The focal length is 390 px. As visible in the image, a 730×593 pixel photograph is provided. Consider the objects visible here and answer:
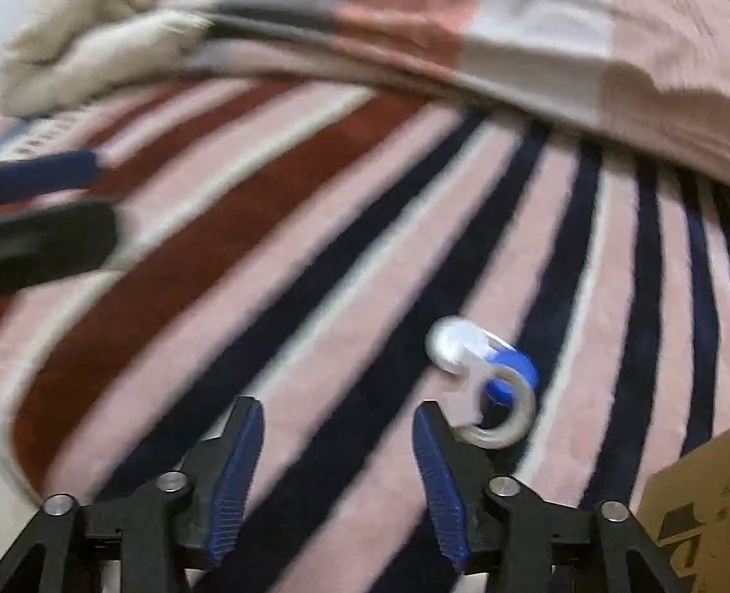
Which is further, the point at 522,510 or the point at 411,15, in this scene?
the point at 411,15

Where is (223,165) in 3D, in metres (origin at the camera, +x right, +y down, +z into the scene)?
(-0.123, -0.117, 0.316)

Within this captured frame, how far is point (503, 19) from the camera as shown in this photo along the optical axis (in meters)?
0.334

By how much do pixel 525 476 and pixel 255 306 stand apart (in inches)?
6.93

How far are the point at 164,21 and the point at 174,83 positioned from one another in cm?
10.1

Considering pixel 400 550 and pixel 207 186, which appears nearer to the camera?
pixel 400 550

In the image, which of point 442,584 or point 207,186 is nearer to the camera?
point 442,584

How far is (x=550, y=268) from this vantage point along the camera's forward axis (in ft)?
0.836

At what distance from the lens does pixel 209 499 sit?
0.230ft

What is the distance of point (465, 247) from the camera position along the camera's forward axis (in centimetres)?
26.3

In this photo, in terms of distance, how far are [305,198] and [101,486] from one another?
0.237m

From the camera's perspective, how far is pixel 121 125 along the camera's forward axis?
0.381 metres

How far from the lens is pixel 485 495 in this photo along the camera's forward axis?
0.074 metres

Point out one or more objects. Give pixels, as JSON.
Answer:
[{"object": "clear ring", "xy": [486, 374]}]

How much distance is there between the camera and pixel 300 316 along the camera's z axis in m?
0.223

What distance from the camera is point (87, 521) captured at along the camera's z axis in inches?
2.28

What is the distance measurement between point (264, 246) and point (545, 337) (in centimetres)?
18.9

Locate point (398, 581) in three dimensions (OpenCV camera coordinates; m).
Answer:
(0.018, 0.124, 0.138)
